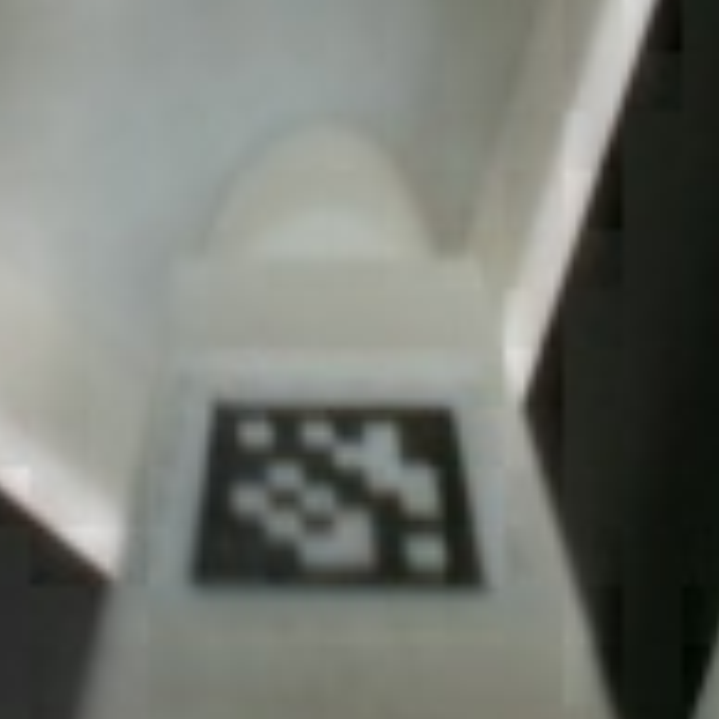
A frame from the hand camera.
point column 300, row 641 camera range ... 0.07 m
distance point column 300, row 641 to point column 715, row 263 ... 0.10 m
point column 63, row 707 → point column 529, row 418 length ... 0.07 m
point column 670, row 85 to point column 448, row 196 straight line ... 0.03 m
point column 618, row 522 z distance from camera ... 0.16 m
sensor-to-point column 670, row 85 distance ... 0.15 m
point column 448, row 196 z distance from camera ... 0.15 m
